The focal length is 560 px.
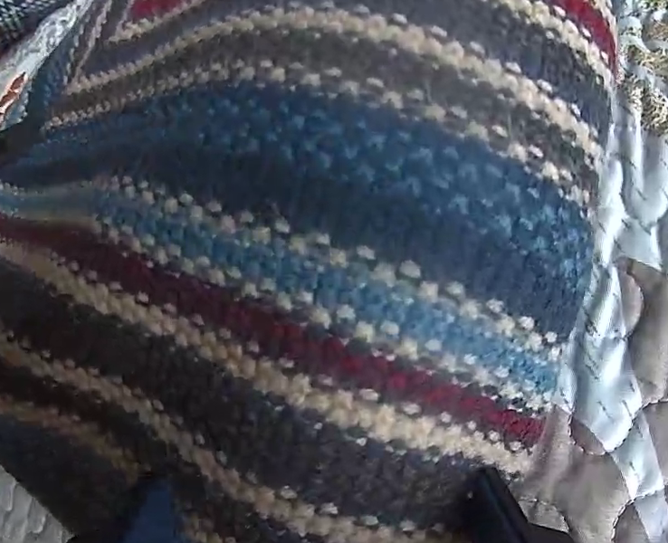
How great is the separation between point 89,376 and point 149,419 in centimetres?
2.2

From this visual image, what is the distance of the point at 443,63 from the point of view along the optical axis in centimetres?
10.0

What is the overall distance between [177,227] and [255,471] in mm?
51

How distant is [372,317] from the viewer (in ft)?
0.322

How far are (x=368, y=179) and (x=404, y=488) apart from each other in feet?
0.187

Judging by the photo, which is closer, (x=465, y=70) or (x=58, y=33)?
(x=465, y=70)

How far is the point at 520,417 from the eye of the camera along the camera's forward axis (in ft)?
0.350

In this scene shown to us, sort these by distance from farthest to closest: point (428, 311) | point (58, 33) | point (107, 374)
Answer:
point (58, 33), point (107, 374), point (428, 311)

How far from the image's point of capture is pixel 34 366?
0.132 metres

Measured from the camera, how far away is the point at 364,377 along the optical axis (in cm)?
9.7

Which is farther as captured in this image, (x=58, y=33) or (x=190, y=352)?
(x=58, y=33)

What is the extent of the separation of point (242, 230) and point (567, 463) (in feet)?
0.309

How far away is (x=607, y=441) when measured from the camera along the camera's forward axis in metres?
0.120

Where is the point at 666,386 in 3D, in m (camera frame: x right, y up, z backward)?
(0.083, -0.026, -0.118)

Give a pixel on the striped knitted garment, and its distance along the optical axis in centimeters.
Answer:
[316, 189], 10.0 centimeters

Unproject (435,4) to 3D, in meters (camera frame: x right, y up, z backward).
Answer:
(0.020, 0.054, -0.101)

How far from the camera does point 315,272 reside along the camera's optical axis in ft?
0.327

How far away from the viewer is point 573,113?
0.106 m
